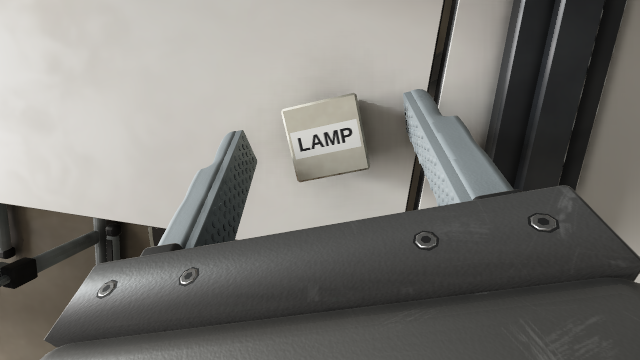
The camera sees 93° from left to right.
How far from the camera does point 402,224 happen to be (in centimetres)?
6.3

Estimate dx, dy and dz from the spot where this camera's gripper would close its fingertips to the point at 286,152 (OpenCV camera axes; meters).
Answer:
(-0.024, 0.007, 0.050)

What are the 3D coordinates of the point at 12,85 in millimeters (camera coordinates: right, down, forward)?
(-214, -66, 213)

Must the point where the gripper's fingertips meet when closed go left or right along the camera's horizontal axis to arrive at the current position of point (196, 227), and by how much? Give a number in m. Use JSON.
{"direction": "left", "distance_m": 0.043}

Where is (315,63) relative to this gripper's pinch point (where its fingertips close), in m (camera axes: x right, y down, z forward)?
(-0.005, -0.046, 0.036)

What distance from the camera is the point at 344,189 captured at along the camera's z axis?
201 millimetres

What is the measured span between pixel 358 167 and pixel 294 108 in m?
0.038

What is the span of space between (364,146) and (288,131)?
34 mm

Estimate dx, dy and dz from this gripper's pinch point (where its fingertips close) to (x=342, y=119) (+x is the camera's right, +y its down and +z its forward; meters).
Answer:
(0.008, -0.001, -0.017)

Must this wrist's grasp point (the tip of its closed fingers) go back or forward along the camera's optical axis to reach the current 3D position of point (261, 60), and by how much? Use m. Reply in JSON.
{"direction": "forward", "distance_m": 0.039}

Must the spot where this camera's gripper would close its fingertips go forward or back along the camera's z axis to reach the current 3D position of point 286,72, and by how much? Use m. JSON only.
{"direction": "forward", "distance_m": 0.039}

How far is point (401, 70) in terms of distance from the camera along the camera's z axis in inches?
7.16

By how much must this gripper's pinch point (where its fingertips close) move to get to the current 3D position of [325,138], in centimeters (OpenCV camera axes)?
(0.0, 0.7, -1.5)

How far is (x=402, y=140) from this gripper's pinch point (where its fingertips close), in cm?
6.3

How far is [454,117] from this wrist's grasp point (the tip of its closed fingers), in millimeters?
61

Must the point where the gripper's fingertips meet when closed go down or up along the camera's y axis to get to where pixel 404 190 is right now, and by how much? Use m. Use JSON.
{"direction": "down", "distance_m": 0.032}

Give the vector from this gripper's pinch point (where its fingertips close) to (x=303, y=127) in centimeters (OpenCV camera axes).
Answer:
(-1.0, 0.2, -1.5)

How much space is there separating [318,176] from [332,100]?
3.4cm

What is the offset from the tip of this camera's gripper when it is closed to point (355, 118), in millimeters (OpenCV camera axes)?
(13, -2, -18)

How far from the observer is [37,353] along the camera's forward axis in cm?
119.2
